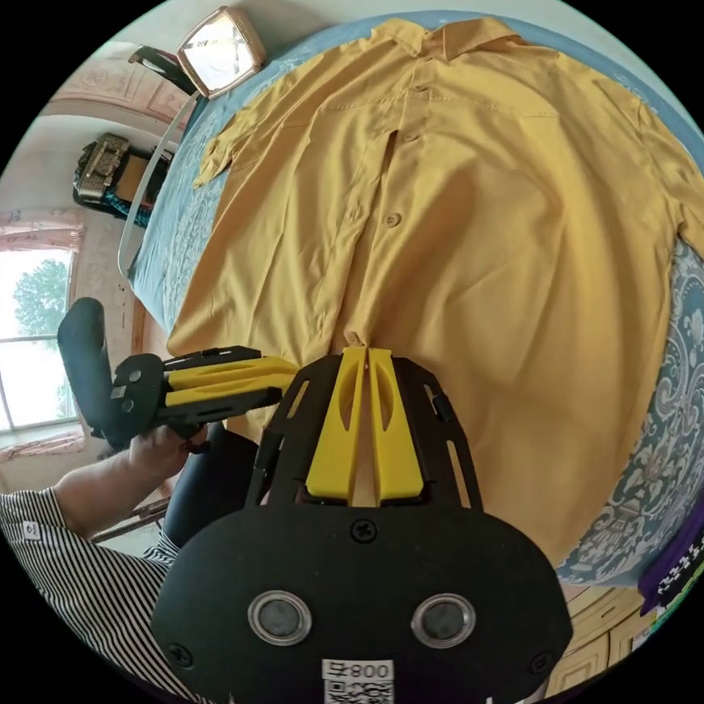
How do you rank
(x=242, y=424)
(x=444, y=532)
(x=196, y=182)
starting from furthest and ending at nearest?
(x=196, y=182) > (x=242, y=424) > (x=444, y=532)

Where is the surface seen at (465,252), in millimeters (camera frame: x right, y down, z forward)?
(107, -95, 186)

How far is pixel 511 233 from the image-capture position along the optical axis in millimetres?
164

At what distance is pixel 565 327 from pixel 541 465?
0.447 feet

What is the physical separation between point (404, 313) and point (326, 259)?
0.384ft

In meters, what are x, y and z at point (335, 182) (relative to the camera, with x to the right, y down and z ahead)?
(-0.025, -0.219, 0.246)

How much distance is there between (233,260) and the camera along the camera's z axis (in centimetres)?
34.1

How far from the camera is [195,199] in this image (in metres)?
0.453

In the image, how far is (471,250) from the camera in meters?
0.183

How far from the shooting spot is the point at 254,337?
310mm

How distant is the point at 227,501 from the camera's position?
1.060ft

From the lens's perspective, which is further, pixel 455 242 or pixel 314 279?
pixel 314 279

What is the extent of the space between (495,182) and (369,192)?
0.460 ft

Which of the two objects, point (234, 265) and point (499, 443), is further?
point (234, 265)

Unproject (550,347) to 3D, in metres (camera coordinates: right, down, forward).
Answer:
(0.180, -0.004, 0.157)

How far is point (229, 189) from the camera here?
0.349 m

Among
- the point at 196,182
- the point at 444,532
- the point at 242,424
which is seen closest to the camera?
the point at 444,532

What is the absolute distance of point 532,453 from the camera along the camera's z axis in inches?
6.39

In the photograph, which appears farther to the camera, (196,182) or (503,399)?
(196,182)

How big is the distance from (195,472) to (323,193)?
0.503m

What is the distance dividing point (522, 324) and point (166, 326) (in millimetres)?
744

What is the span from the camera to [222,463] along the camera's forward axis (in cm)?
33.5

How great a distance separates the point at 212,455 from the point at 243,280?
11.98 inches
